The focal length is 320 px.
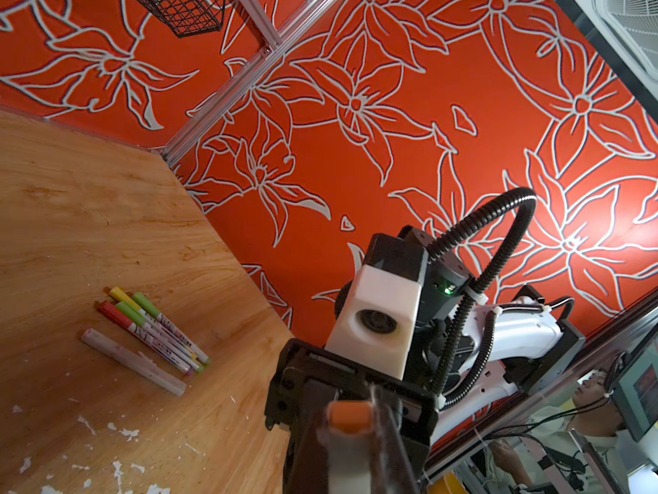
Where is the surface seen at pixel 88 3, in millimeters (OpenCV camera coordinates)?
(-358, -340, 492)

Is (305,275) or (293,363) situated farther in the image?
(305,275)

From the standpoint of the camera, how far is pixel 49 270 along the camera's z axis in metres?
0.40

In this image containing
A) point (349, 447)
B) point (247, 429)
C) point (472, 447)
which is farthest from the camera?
point (472, 447)

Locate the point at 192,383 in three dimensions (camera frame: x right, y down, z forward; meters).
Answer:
(-0.187, 0.176, 0.462)

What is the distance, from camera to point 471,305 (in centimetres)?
26.3

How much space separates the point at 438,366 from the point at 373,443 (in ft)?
0.70

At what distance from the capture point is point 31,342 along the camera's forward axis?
1.101 ft

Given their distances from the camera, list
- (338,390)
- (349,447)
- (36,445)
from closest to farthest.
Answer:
(349,447) → (338,390) → (36,445)

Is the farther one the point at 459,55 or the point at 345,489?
the point at 459,55

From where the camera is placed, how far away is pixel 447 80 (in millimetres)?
757

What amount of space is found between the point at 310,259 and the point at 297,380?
669mm

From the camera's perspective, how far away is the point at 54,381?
330 millimetres

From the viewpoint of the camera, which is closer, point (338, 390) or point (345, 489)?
point (345, 489)

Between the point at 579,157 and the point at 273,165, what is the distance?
2.408 feet

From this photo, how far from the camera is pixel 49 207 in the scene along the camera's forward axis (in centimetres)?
45.5

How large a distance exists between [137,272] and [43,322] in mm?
160

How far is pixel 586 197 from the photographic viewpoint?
717 mm

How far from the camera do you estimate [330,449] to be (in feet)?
0.27

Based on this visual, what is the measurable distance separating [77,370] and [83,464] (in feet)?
0.29

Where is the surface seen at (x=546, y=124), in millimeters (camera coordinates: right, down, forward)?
(504, -265, 721)

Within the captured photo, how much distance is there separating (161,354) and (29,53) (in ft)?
1.51

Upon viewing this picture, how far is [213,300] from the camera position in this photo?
2.033ft
